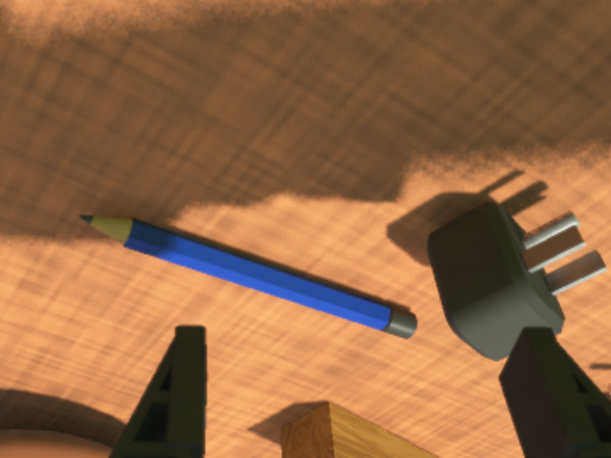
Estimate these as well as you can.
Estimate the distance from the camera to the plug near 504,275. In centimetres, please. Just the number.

17.6

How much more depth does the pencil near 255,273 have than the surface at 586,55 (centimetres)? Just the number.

3.7

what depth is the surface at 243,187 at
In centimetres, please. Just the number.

18.9

